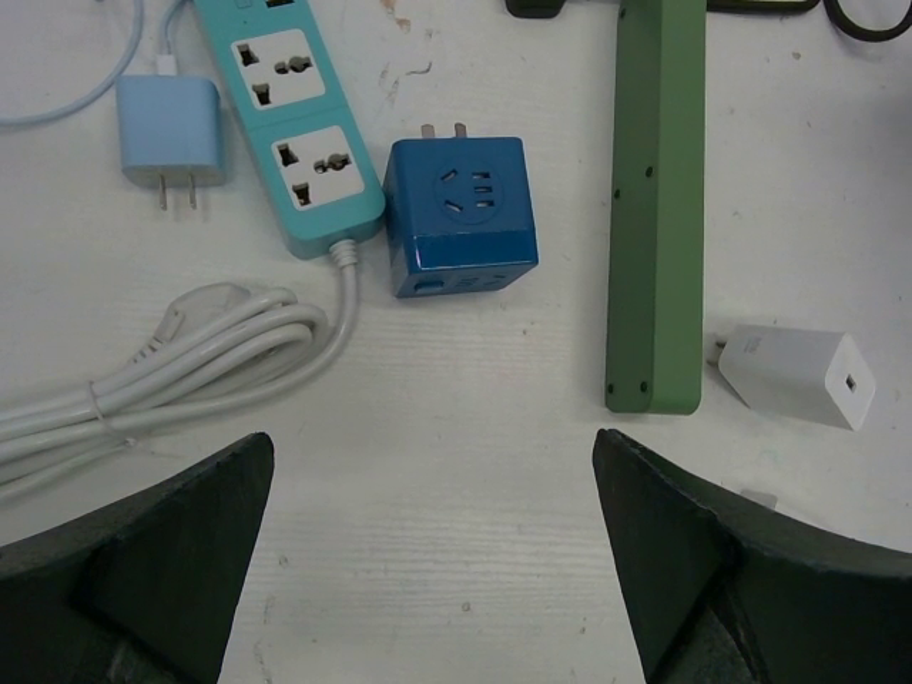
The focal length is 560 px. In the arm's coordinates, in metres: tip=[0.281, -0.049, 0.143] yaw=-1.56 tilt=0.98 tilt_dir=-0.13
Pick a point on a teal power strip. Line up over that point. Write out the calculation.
Teal power strip: at (294, 128)
Going straight down, the gripper lands at: (390, 427)
Offset right in the picture ≈ -0.050 m
Offset up in the picture ≈ 0.135 m
Picture right, in the arm's axes = (cos(yaw), sin(yaw)) = (cos(-1.56), sin(-1.56)) = (0.011, -1.000)
Picture up, in the arm's axes = (-sin(yaw), cos(yaw)) = (1.000, 0.011)
Move = offset right × picture right + offset up × picture up = -0.050 × (0.011, -1.000) + 0.135 × (1.000, 0.011) = (0.134, 0.051) m
Goal = tip + move = (0.281, -0.049) + (0.134, 0.051) = (0.415, 0.002) m
Distance to move = √(0.134² + 0.051²) = 0.143 m
Lined up before the move (within 0.02 m)? 0.143 ≥ 0.02, so no
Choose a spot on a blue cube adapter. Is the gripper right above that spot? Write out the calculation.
Blue cube adapter: at (460, 213)
Going straight down, the gripper lands at: (390, 427)
Offset right in the picture ≈ 0.023 m
Offset up in the picture ≈ 0.092 m
Picture right, in the arm's axes = (cos(yaw), sin(yaw)) = (cos(-1.56), sin(-1.56)) = (0.011, -1.000)
Picture up, in the arm's axes = (-sin(yaw), cos(yaw)) = (1.000, 0.011)
Move = offset right × picture right + offset up × picture up = 0.023 × (0.011, -1.000) + 0.092 × (1.000, 0.011) = (0.092, -0.022) m
Goal = tip + move = (0.281, -0.049) + (0.092, -0.022) = (0.373, -0.071) m
Distance to move = √(0.092² + (-0.022)²) = 0.095 m
Lined up (within 0.02 m)? 0.095 ≥ 0.02, so no
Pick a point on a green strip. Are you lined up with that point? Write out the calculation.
Green strip: at (656, 200)
Going straight down, the gripper lands at: (390, 427)
Offset right in the picture ≈ 0.125 m
Offset up in the picture ≈ 0.113 m
Picture right, in the arm's axes = (cos(yaw), sin(yaw)) = (cos(-1.56), sin(-1.56)) = (0.011, -1.000)
Picture up, in the arm's axes = (-sin(yaw), cos(yaw)) = (1.000, 0.011)
Move = offset right × picture right + offset up × picture up = 0.125 × (0.011, -1.000) + 0.113 × (1.000, 0.011) = (0.114, -0.124) m
Goal = tip + move = (0.281, -0.049) + (0.114, -0.124) = (0.395, -0.173) m
Distance to move = √(0.114² + (-0.124)²) = 0.168 m
Lined up (within 0.02 m)? 0.168 ≥ 0.02, so no
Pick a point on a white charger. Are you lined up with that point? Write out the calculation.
White charger: at (798, 374)
Going straight down, the gripper lands at: (390, 427)
Offset right in the picture ≈ 0.191 m
Offset up in the picture ≈ 0.027 m
Picture right, in the arm's axes = (cos(yaw), sin(yaw)) = (cos(-1.56), sin(-1.56)) = (0.011, -1.000)
Picture up, in the arm's axes = (-sin(yaw), cos(yaw)) = (1.000, 0.011)
Move = offset right × picture right + offset up × picture up = 0.191 × (0.011, -1.000) + 0.027 × (1.000, 0.011) = (0.029, -0.191) m
Goal = tip + move = (0.281, -0.049) + (0.029, -0.191) = (0.310, -0.240) m
Distance to move = √(0.029² + (-0.191)²) = 0.193 m
Lined up (within 0.02 m)? 0.193 ≥ 0.02, so no
